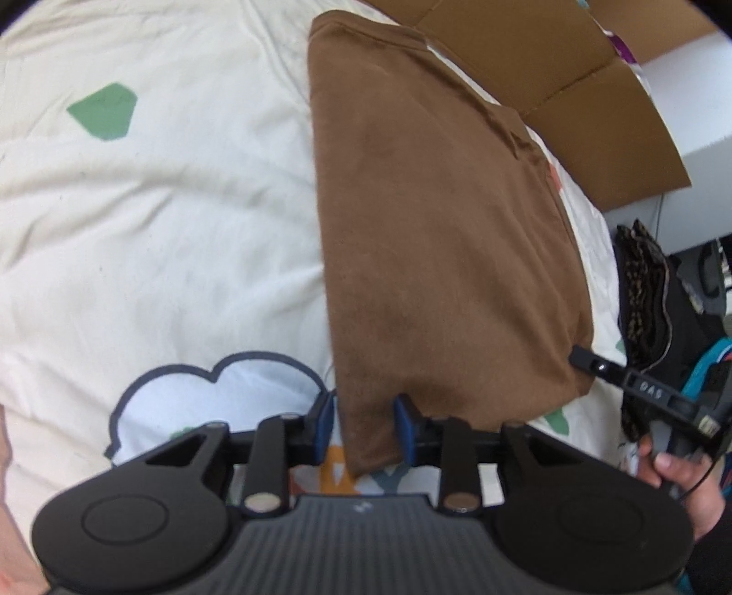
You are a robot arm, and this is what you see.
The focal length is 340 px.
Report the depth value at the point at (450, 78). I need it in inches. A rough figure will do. About 10 inches.
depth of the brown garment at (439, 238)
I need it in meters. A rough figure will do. About 0.20 meters.
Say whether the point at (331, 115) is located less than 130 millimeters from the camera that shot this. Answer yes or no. No.
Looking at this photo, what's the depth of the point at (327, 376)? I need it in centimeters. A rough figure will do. About 15 centimeters.
